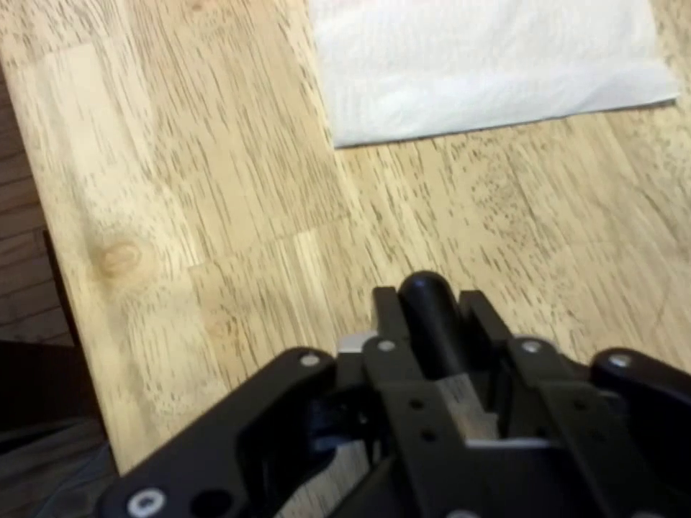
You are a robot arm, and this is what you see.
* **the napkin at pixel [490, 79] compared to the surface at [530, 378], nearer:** The surface at [530, 378]
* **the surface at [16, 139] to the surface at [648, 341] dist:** 128.7 centimeters
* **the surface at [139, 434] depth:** 17.8 centimeters
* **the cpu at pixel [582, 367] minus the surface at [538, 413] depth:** Not in view
